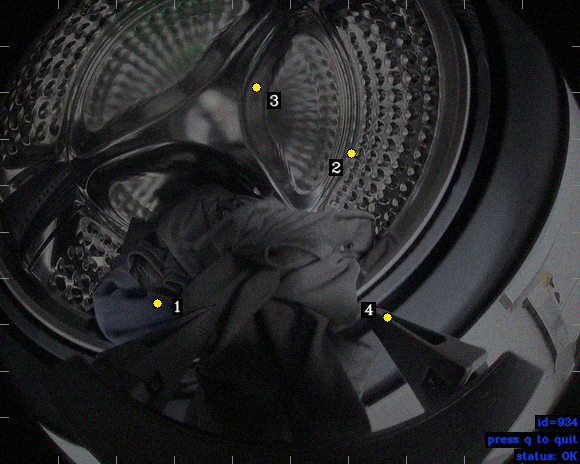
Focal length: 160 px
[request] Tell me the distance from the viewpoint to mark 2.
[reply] Estimated at 278 mm.
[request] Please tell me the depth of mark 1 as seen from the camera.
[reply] Somewhere near 95 mm.
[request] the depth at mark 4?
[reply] Roughly 76 mm from the viewpoint.
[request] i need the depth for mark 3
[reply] That's 159 mm.
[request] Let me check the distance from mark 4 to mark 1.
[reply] I'd say 162 mm.
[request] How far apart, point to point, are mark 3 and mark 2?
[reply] Somewhere around 207 mm.
